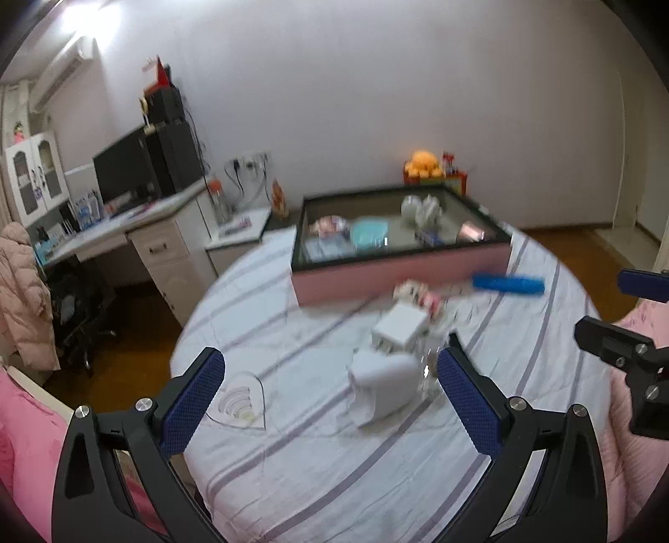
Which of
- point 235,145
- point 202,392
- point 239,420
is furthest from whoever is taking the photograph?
point 235,145

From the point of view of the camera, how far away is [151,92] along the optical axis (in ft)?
2.63

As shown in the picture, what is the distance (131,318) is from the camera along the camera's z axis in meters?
1.53

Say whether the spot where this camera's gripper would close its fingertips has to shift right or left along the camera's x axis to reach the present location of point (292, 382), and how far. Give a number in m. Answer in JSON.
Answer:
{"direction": "left", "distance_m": 0.032}

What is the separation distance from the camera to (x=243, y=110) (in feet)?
3.78

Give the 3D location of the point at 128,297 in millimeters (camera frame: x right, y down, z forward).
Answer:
(-1772, 198, 1782)

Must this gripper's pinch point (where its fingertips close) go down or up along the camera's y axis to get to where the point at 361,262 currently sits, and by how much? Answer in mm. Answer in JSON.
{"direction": "up", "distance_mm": 48}

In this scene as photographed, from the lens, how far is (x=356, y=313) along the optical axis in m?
0.28

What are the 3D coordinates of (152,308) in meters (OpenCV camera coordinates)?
(-1.310, 0.251, 1.590)

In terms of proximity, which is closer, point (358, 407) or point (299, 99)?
point (358, 407)

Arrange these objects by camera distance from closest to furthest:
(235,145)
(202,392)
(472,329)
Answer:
(202,392)
(472,329)
(235,145)

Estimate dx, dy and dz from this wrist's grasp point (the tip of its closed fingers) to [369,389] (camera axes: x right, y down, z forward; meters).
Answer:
(0.029, 0.045, 0.035)

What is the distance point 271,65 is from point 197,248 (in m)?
1.05

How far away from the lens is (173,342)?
1283 millimetres

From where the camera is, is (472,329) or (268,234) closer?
(472,329)

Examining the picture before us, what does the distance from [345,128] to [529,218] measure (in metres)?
1.57

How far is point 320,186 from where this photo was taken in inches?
56.40

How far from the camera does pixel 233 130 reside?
121.2 cm

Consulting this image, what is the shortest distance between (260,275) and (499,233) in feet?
1.14

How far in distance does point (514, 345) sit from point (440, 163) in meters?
1.46

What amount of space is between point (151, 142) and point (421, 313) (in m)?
1.33

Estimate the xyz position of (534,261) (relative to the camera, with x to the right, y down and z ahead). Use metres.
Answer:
(0.312, -0.021, 0.296)

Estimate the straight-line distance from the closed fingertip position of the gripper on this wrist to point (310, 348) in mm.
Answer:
128

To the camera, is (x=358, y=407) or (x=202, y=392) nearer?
(x=202, y=392)

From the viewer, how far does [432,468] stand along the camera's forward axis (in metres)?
0.13

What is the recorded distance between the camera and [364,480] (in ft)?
0.45

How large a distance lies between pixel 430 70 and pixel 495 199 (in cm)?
97.2
